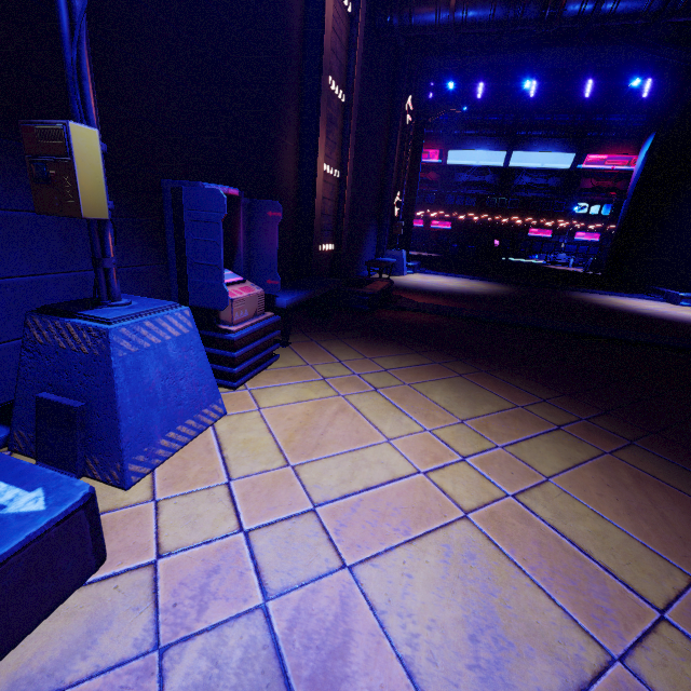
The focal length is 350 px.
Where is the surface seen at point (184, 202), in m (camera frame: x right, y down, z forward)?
(-1.41, -1.25, 3.02)

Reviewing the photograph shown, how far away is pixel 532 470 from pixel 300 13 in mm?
7996

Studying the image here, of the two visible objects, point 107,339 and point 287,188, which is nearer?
point 107,339

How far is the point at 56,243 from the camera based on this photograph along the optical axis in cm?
299

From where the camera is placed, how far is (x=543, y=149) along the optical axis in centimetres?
2702

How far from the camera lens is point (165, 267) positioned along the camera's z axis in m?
4.19

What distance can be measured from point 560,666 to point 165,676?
1.63 m

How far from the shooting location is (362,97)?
10117mm

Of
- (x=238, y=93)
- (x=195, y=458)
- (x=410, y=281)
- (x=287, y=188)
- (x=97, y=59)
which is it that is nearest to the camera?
(x=195, y=458)

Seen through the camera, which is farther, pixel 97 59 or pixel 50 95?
pixel 97 59

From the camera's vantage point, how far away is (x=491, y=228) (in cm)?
4306

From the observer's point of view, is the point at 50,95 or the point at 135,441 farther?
the point at 50,95

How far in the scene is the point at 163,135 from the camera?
384 cm

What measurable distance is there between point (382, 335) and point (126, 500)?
4474 millimetres

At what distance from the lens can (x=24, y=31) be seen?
2.54 meters

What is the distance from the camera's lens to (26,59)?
102 inches

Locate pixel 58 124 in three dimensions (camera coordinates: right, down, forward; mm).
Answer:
(-1536, -1183, 1852)

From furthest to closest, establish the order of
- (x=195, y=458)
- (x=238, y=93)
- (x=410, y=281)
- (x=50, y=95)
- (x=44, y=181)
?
(x=410, y=281) → (x=238, y=93) → (x=50, y=95) → (x=195, y=458) → (x=44, y=181)

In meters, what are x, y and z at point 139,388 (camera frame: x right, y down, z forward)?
(-1.37, 0.28, 2.29)

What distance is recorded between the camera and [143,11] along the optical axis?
3377 millimetres

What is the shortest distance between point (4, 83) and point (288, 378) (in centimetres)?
326

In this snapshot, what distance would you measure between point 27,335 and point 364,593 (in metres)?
2.61

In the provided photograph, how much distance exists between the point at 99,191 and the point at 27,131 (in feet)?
1.40
